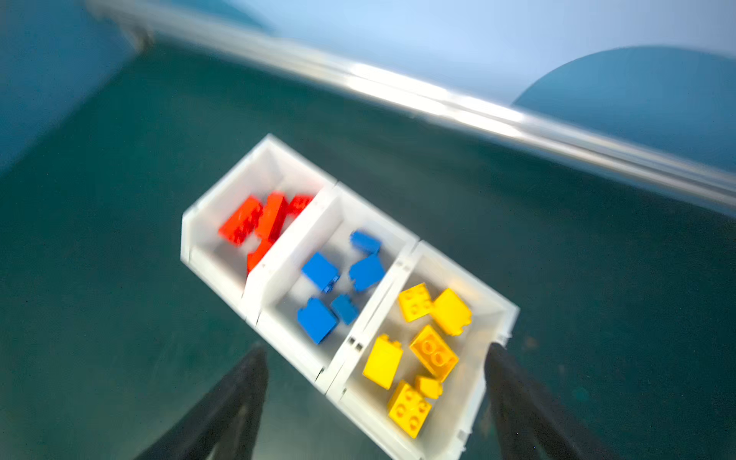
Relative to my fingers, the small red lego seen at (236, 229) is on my left.
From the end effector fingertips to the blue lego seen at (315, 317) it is nine inches.
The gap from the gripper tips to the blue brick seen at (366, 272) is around nine inches.
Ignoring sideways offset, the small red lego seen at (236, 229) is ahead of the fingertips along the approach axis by ten inches.
